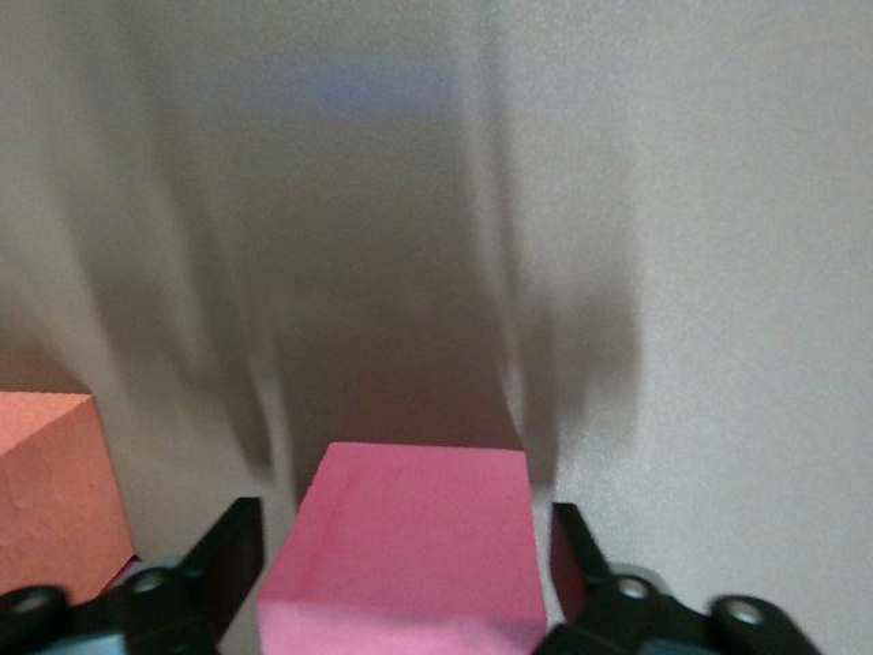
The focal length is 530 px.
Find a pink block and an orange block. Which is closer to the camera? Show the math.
Pink block: pixel (407, 556), depth ~ 11.7 cm
Orange block: pixel (64, 532), depth ~ 15.4 cm
Comparison: 11.7 < 15.4
Closer: pink block
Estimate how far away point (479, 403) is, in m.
0.15
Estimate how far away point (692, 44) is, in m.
0.12
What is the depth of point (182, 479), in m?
0.17
